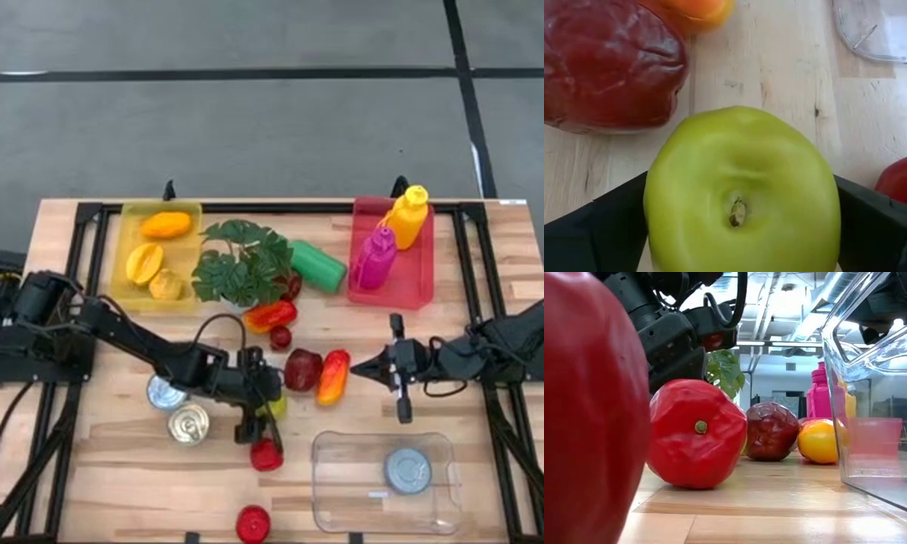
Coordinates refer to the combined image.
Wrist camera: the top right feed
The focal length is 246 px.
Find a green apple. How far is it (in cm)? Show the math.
Location: (742, 193)
Endpoints: (645, 189), (836, 189)
Size in pixels = 836 − 645 = 191 px
Actual size ≈ 6.1 cm
Depth = focal length × actual size ÷ size in pixels = 246 × 6.1 ÷ 191 = 7.9 cm
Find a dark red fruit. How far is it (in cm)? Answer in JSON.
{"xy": [583, 60], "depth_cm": 8.2}
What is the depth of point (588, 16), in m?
0.08
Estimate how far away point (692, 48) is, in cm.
15.6
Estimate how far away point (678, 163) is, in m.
0.07
